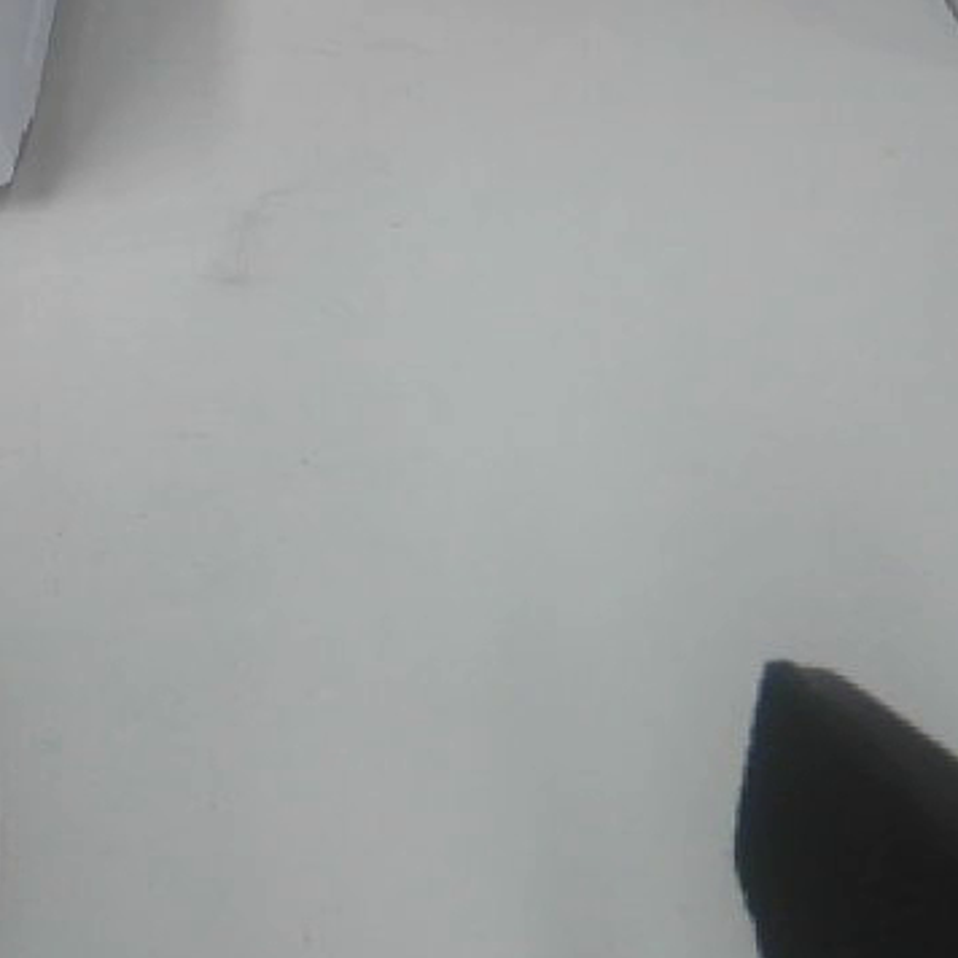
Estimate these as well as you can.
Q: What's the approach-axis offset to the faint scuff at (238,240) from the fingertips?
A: 413 mm
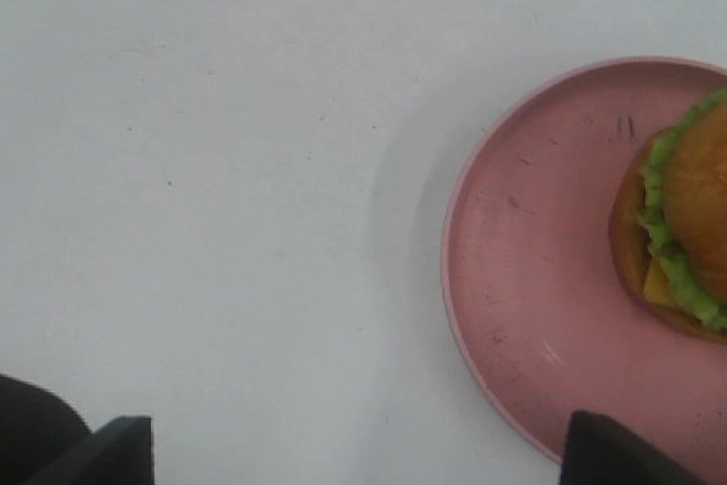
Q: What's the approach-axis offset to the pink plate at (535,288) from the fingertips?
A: 200 mm
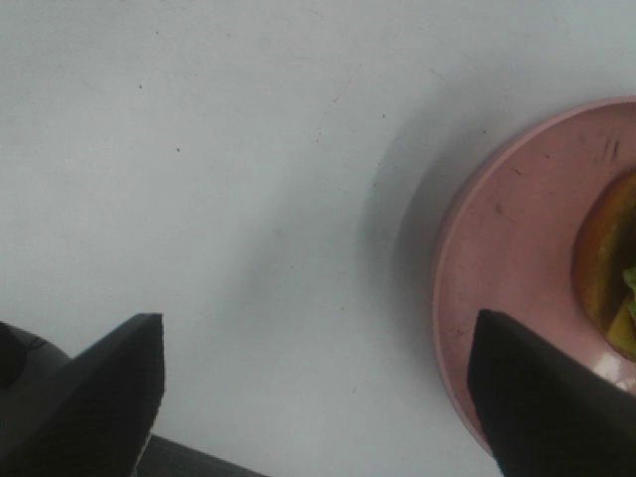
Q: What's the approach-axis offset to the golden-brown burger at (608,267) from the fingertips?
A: 110 mm
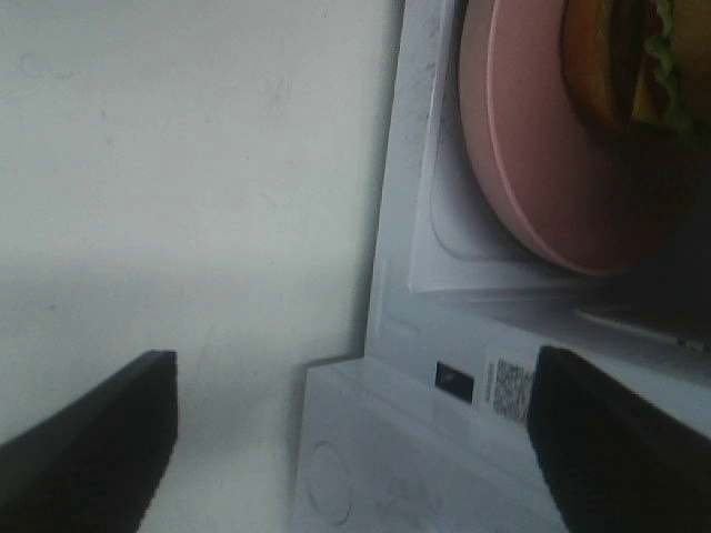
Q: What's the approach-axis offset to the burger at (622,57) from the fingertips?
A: 176 mm
